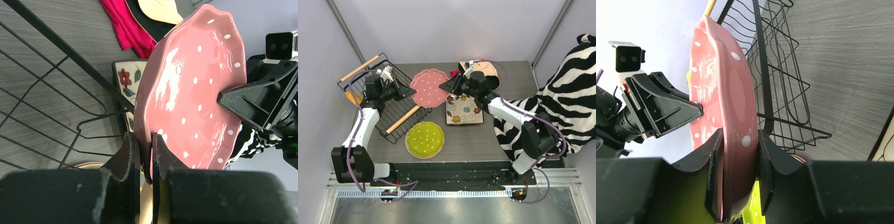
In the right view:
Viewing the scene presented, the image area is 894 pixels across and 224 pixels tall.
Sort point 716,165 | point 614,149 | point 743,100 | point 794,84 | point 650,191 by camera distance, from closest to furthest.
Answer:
1. point 650,191
2. point 716,165
3. point 743,100
4. point 614,149
5. point 794,84

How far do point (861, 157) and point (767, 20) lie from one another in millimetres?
487

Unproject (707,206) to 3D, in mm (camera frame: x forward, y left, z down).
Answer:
(69, 15, 36)

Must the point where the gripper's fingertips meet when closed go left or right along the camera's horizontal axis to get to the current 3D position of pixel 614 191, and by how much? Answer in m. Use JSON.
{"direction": "left", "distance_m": 0.019}

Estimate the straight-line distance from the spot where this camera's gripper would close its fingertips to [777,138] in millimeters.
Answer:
314

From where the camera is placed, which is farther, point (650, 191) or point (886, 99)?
point (886, 99)

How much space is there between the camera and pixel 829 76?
36.1 cm

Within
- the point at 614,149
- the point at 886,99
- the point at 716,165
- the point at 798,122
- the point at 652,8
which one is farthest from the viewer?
the point at 652,8

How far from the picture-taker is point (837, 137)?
1.069 ft

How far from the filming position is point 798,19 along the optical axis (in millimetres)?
463

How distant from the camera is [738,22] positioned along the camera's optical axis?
0.64 m

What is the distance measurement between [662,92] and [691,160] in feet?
0.71

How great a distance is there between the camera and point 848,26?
346 mm

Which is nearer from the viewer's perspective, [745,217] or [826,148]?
[826,148]

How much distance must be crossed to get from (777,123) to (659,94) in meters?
0.29

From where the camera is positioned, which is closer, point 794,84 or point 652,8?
point 794,84

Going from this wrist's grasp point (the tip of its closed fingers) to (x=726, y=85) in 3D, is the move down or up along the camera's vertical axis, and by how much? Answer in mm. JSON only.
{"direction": "up", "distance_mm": 33}

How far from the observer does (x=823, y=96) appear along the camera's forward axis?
0.36m

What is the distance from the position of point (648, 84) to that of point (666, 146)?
49.2 cm

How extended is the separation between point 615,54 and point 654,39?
0.35m

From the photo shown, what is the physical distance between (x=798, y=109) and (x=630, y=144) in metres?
0.58

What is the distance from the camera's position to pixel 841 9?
1.196 ft

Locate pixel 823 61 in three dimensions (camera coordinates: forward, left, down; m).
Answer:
(0.379, -0.163, -0.104)

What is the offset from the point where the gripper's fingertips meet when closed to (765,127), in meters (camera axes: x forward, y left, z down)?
(0.088, -0.028, 0.002)

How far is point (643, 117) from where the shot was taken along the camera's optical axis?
0.892 ft

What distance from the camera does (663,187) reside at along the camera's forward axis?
0.126 ft

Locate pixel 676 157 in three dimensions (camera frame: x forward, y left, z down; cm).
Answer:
(73.4, 27.8, 18.4)
